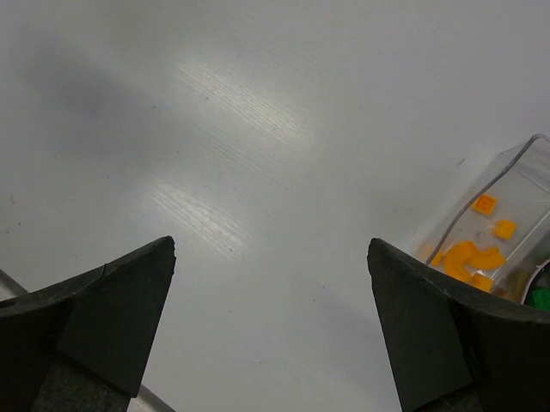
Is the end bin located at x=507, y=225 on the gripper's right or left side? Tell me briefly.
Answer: Should be right.
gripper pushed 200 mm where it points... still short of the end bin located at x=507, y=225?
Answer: no
